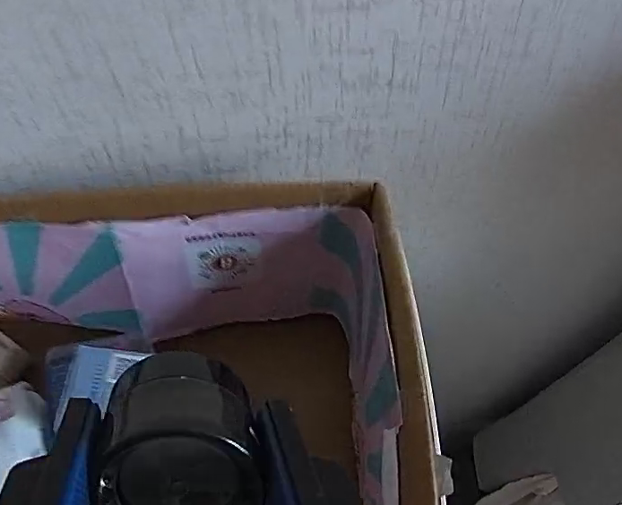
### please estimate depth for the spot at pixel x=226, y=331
24.4 cm

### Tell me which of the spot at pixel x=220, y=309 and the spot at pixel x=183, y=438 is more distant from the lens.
the spot at pixel x=220, y=309

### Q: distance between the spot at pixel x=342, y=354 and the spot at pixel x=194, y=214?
9.6 cm

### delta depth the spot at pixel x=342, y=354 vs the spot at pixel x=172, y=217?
5.4 cm

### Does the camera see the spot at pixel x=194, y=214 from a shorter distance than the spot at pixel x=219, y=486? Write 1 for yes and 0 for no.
0

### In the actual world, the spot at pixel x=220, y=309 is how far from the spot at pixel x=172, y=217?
5.9 cm

